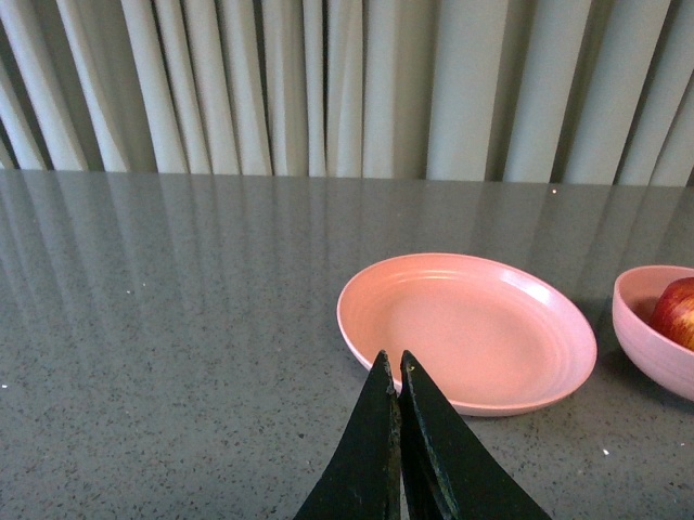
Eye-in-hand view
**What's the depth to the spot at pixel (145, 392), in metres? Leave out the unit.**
0.303

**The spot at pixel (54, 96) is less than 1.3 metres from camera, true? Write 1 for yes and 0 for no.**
1

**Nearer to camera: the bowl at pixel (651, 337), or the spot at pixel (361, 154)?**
bowl at pixel (651, 337)

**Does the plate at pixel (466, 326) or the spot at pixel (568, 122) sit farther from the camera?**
spot at pixel (568, 122)

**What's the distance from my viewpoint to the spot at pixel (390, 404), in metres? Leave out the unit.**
0.079

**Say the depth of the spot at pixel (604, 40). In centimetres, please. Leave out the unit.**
62.1

